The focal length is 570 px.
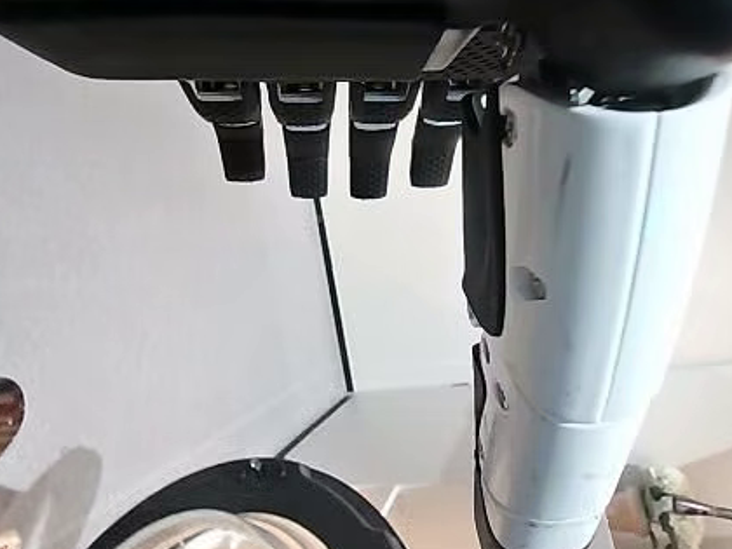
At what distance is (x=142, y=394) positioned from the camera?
0.97 metres

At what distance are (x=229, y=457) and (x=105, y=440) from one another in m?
0.31

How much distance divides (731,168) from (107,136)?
1.32 metres

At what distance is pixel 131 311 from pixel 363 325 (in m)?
0.78

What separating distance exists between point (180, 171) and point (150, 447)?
524mm

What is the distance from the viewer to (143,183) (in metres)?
1.02

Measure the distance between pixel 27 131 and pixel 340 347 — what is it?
104.2 centimetres

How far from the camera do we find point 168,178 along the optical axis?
3.561 ft

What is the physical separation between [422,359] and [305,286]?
1.282 ft

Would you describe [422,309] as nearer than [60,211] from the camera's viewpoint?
No

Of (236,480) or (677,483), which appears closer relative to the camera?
(236,480)

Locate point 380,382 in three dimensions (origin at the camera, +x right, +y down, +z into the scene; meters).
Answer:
(0.041, 0.310, 1.657)

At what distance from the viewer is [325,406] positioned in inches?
60.36

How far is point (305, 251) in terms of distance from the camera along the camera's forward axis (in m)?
1.55

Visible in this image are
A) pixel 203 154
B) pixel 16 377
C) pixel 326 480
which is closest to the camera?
pixel 326 480

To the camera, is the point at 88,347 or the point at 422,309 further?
the point at 422,309

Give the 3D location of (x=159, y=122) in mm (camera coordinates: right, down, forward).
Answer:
(-409, -300, 1081)

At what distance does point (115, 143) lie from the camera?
97.4 centimetres

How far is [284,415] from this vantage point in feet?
4.42

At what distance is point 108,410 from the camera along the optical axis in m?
0.91

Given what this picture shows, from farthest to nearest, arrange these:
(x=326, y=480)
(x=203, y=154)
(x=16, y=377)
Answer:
(x=203, y=154), (x=16, y=377), (x=326, y=480)

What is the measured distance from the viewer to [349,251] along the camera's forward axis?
159.2 centimetres

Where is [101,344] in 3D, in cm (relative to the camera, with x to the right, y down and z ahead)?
(-42.8, 11.2, 90.8)
